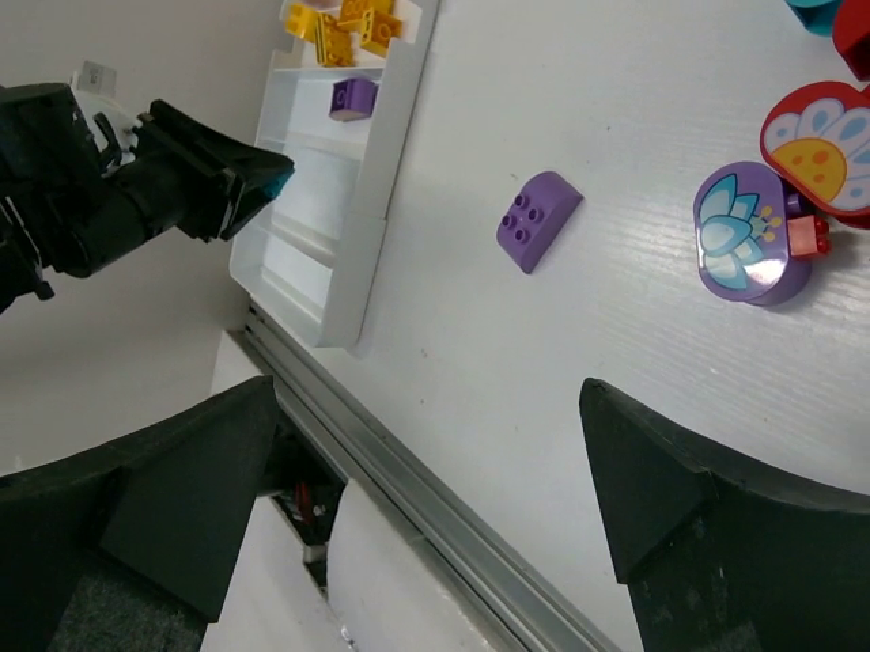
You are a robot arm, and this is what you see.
Q: Say whether the yellow brick at (382,27) is less than 1000 mm from the pincer tips.
A: yes
Q: fingertips to the purple brick at (548,200) under 100 mm?
A: no
